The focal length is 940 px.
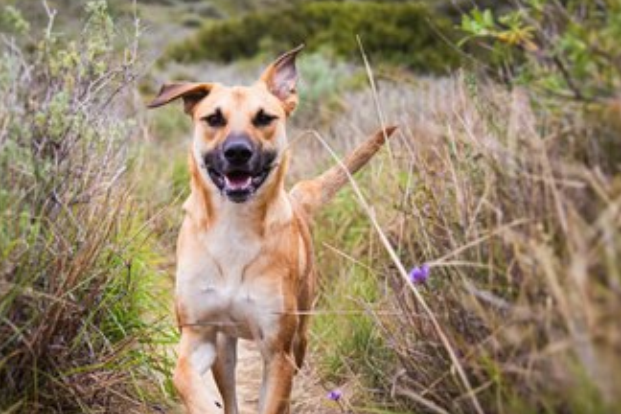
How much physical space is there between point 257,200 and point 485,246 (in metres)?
1.48

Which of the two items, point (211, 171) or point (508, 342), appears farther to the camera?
point (211, 171)

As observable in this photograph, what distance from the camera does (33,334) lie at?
3.63m

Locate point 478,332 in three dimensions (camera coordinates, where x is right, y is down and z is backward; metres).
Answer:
(0.56, 0.42, -3.27)

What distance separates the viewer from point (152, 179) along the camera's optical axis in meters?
7.26

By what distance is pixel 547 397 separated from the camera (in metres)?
2.66

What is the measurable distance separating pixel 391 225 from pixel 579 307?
84.1 inches

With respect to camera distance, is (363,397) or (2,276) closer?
(2,276)

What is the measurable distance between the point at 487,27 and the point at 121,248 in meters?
2.16

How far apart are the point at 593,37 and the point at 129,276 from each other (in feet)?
8.90

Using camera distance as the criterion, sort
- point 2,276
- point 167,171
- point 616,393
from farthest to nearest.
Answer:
point 167,171 > point 2,276 > point 616,393

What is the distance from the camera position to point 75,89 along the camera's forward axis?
14.3ft

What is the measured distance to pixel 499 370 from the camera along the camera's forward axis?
110 inches

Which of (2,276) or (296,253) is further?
(296,253)

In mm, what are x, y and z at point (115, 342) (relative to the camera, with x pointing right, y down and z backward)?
(-936, 648, -4522)

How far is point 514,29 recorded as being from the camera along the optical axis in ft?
10.5

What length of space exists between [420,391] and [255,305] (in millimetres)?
1080

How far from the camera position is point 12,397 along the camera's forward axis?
3636 millimetres

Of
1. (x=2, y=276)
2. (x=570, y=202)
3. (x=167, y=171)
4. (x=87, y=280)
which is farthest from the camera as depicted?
(x=167, y=171)

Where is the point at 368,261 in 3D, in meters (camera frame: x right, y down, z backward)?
(0.33, 0.31, -5.51)

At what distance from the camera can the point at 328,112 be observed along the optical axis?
10.1 meters

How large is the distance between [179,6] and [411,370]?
26921 millimetres

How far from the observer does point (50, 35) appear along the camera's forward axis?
427 cm
